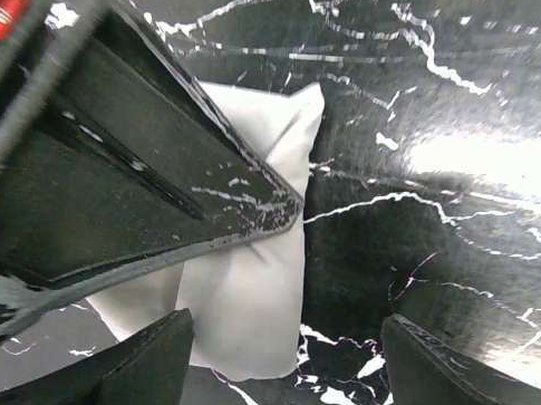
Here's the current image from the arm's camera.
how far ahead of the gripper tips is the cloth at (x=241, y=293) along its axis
1.3 cm
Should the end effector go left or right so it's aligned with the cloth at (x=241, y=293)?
left
